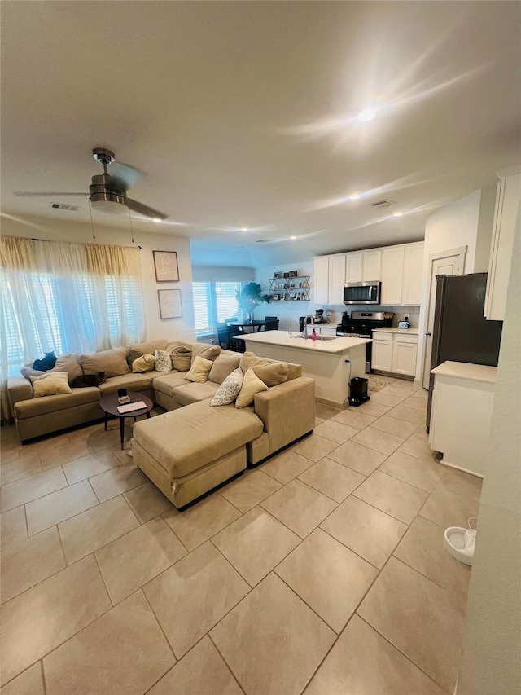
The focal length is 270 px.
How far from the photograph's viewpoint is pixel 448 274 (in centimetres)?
386

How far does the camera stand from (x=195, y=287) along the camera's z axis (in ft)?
23.2

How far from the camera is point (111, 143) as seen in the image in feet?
6.57

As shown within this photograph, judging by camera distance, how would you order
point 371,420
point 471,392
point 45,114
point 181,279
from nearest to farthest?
point 45,114
point 471,392
point 371,420
point 181,279

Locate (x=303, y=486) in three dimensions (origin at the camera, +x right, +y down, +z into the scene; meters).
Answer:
(0.36, 1.18, 2.31)

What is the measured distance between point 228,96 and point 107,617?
9.49 feet

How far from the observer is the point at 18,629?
4.51ft

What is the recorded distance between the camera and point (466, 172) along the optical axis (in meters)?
2.67

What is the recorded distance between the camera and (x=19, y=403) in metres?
3.04

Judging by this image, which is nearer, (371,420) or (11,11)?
(11,11)

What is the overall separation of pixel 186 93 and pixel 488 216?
3471 millimetres

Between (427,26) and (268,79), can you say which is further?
(268,79)

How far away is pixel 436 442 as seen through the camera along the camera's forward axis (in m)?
2.58

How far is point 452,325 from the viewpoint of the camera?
8.85ft

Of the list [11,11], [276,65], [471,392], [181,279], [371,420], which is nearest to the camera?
[11,11]

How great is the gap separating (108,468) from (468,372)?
3439 millimetres

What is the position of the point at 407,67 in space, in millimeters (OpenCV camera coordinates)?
(736, -1402, 1362)

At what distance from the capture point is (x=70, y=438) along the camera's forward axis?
3227 millimetres

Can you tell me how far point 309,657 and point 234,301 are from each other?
7.33m

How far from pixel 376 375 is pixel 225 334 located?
4.01m

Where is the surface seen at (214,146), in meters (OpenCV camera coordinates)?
(-0.35, -1.54, 2.08)

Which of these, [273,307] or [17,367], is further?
[273,307]

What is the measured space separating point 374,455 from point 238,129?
3001mm
